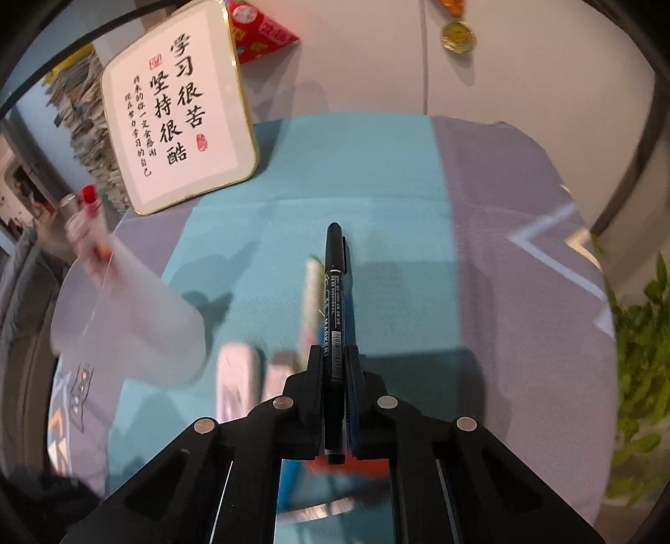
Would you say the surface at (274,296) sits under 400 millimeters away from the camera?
Yes
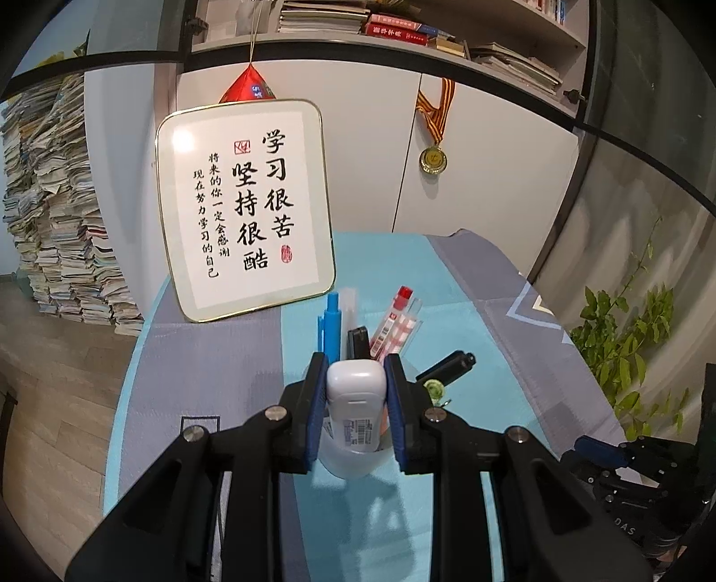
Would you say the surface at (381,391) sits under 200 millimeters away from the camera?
Yes
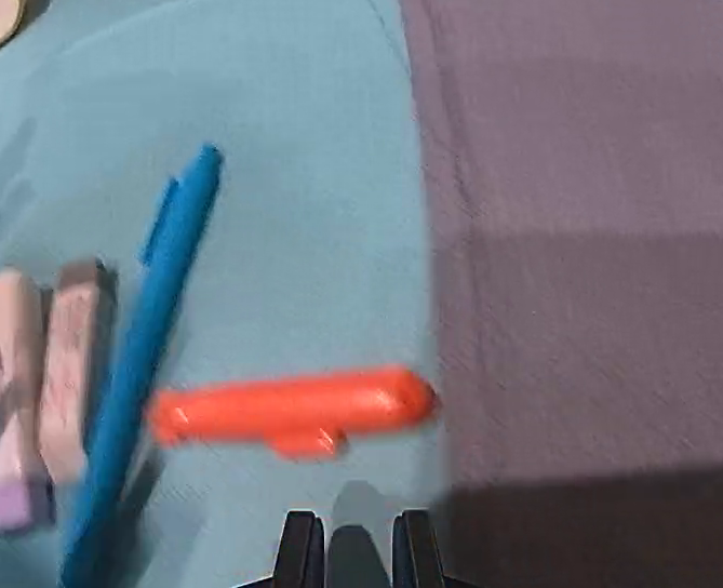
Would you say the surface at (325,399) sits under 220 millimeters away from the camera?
Yes
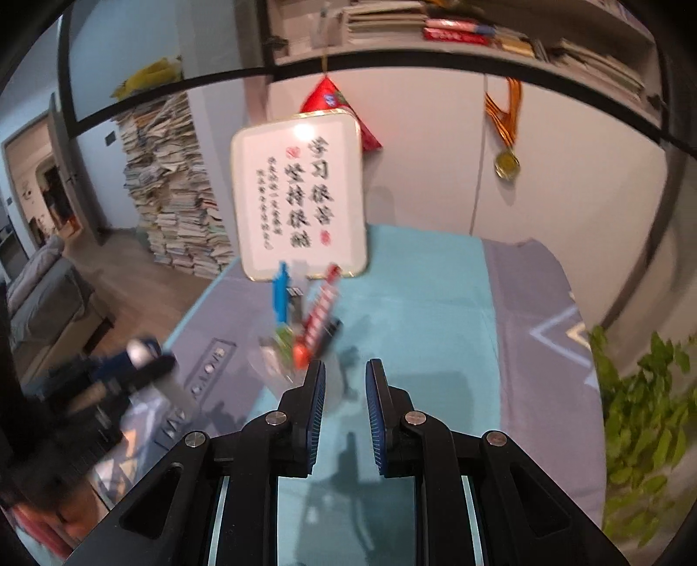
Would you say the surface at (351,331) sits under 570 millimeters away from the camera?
Yes
